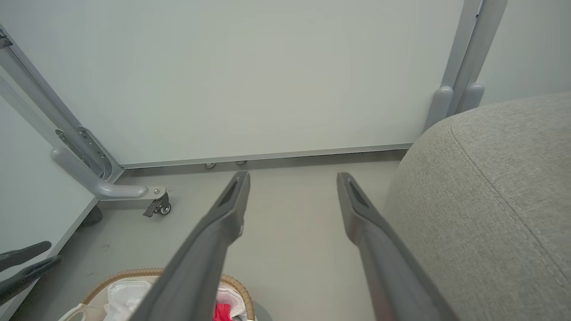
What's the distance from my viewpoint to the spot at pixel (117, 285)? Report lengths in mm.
352 millimeters.
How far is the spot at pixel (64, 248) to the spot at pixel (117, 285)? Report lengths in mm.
440 millimeters.
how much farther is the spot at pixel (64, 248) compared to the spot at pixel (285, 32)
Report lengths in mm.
175 millimeters.
